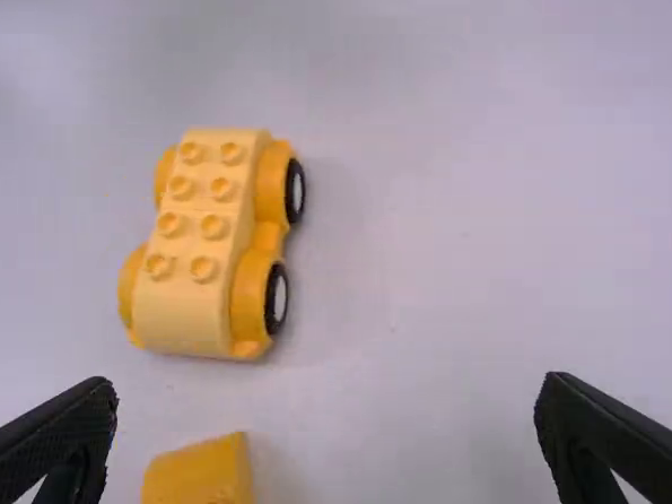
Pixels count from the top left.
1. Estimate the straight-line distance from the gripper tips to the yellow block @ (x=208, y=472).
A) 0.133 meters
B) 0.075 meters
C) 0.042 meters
B)
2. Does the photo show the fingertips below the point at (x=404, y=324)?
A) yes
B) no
A)
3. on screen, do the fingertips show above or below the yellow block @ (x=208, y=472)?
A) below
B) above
B)
